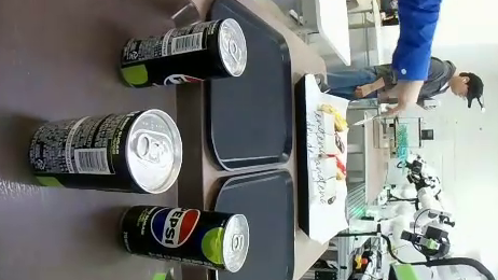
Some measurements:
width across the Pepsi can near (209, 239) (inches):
2
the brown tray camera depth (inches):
12
